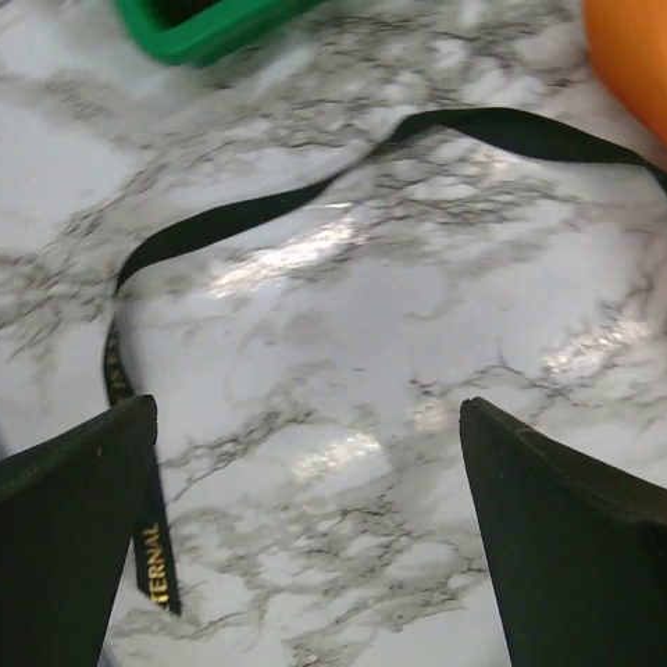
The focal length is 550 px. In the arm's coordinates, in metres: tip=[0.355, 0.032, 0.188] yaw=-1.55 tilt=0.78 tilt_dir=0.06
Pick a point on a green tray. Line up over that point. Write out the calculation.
Green tray: at (231, 24)
Spot straight below the gripper: (328, 343)
Offset right in the picture ≈ -0.040 m
Offset up in the picture ≈ 0.149 m
Picture right, in the arm's axes = (cos(yaw), sin(yaw)) = (cos(-1.55), sin(-1.55)) = (0.021, -1.000)
Picture up, in the arm's axes = (-sin(yaw), cos(yaw)) = (1.000, 0.021)
Move = offset right × picture right + offset up × picture up = -0.040 × (0.021, -1.000) + 0.149 × (1.000, 0.021) = (0.148, 0.043) m
New position = tip + move = (0.355, 0.032) + (0.148, 0.043) = (0.503, 0.075) m
Length of the move = √(0.148² + 0.043²) = 0.154 m
Lined up to begin with (within 0.02 m)? 0.154 ≥ 0.02, so no
